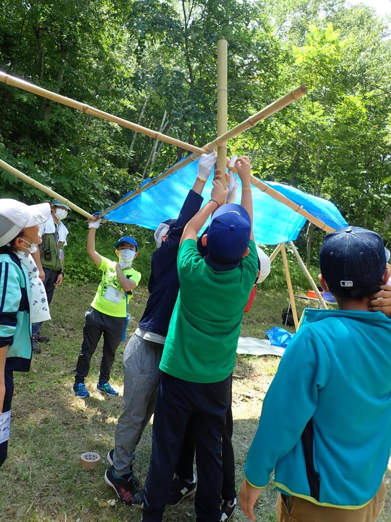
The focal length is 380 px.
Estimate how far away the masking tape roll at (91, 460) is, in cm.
275.2
